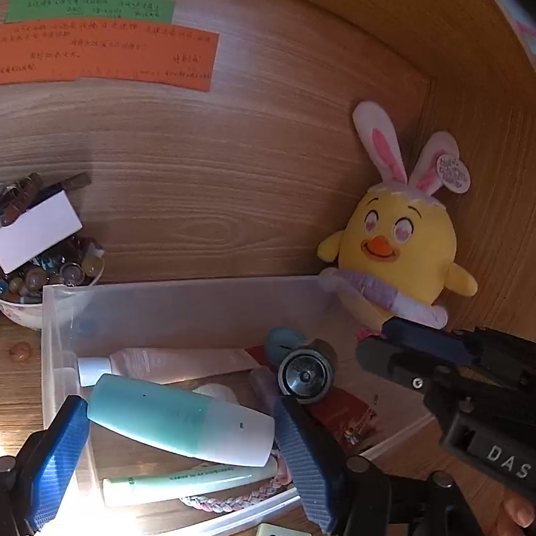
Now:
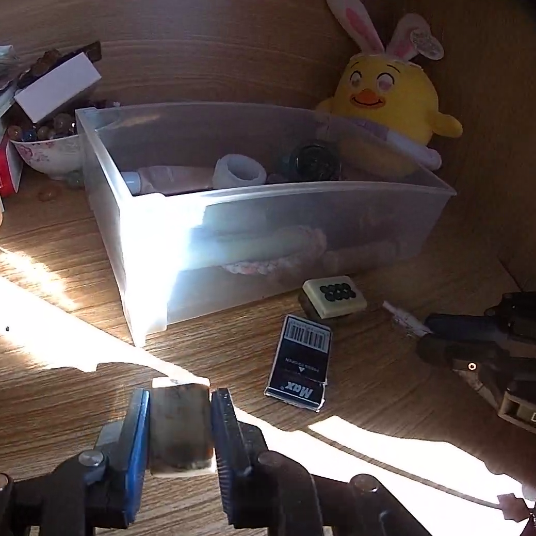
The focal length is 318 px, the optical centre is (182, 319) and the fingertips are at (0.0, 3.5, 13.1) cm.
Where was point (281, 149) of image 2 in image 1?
[277, 324]
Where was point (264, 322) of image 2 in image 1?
out of view
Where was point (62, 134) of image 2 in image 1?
[33, 294]
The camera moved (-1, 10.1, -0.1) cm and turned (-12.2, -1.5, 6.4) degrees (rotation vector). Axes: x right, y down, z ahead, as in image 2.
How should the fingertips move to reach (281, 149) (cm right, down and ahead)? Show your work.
In image 1: (277, 324)
Lens distortion: too large to triangulate
Estimated depth: about 27.1 cm
Right of the camera: about 9.8 cm
Down from the camera: about -16.8 cm
Offset = (right, down, depth) - fingertips = (9.8, -16.8, 27.1) - (0.0, 3.5, 13.1) = (9.8, -20.3, 14.0) cm
If I closed now, would that point be between the fingertips? no
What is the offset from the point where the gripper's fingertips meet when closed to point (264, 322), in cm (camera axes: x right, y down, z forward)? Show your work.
In image 1: out of view, so can't triangulate
Estimated depth: about 16.8 cm
Right of the camera: about 4.5 cm
Down from the camera: about 0.2 cm
Offset = (right, down, depth) - fingertips = (4.5, 0.2, 16.8) - (0.0, 3.5, 13.1) = (4.5, -3.3, 3.7) cm
If I closed now, would that point be between the fingertips? no
